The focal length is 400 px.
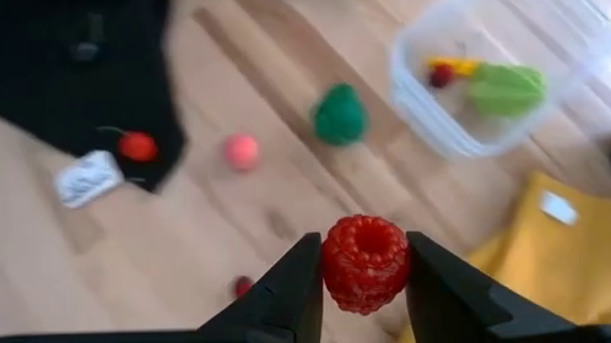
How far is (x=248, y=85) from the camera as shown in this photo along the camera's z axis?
0.390 meters

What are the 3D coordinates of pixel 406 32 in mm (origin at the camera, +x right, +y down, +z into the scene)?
(104, -142, 408)

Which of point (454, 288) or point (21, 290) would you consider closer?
point (454, 288)

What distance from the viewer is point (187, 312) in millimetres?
339

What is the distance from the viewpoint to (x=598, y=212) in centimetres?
35.3

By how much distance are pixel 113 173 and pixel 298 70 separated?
194mm

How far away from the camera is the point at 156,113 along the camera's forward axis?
1.220ft

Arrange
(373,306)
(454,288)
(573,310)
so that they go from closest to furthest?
(454,288) < (373,306) < (573,310)

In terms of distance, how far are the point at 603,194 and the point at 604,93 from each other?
0.348ft

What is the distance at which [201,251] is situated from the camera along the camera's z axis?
35.1cm

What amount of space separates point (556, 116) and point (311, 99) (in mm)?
244

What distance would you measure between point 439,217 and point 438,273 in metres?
0.300

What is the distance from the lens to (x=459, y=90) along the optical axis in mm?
391

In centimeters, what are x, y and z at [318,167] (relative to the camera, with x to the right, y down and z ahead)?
(1.2, -0.4, 37.1)

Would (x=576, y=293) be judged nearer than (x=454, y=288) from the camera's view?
No

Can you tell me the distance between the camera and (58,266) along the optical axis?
0.348 metres

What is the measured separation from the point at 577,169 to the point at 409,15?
227 millimetres

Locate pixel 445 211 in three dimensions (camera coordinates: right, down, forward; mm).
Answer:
(130, 37, 362)

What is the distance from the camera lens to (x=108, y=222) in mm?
357

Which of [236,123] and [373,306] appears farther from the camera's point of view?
[236,123]

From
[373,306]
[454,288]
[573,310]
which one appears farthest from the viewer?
[573,310]

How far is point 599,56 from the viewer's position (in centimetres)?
40.3

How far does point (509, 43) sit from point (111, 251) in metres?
0.432
